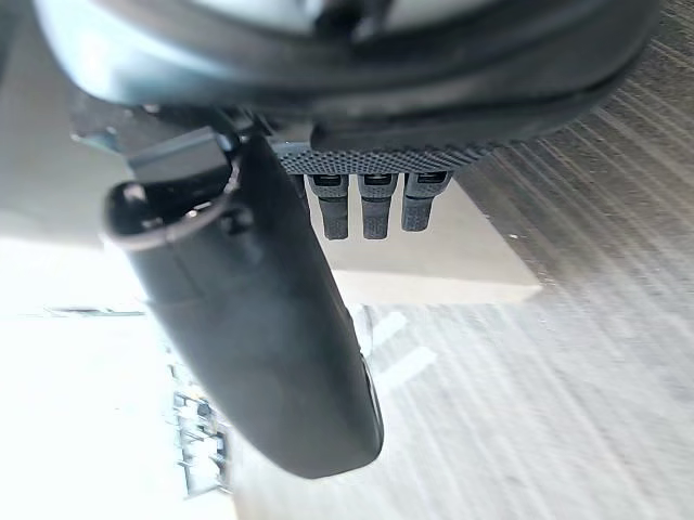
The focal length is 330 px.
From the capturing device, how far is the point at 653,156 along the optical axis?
1.756 ft

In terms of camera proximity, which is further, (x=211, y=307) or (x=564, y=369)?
(x=564, y=369)

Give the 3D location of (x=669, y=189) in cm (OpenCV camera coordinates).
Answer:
(51.7, -12.2, 51.9)

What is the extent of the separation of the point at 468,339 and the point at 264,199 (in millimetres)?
806

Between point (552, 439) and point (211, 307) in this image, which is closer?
point (211, 307)

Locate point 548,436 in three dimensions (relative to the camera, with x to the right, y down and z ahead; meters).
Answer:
(0.393, 0.342, 0.646)

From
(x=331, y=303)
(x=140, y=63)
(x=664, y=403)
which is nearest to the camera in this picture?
(x=140, y=63)

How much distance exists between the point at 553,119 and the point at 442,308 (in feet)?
2.688

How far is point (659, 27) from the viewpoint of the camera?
52.4 centimetres

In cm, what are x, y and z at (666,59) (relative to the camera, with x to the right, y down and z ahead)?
(52.4, -34.0, 52.1)

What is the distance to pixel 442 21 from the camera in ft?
0.134

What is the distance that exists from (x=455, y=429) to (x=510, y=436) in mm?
131

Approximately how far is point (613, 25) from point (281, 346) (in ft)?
0.234

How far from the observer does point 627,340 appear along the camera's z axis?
558 mm

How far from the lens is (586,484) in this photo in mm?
593

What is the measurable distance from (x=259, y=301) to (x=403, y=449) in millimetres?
1001

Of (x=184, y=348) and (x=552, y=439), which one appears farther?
(x=552, y=439)

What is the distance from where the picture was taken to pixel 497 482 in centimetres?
71.5

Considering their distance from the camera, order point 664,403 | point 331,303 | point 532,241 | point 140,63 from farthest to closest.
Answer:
point 532,241
point 664,403
point 331,303
point 140,63

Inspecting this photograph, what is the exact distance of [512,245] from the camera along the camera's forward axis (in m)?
0.702

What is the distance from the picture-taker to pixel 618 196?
1.868ft

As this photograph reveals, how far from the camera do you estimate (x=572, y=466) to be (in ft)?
2.007

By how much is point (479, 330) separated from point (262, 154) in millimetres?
791
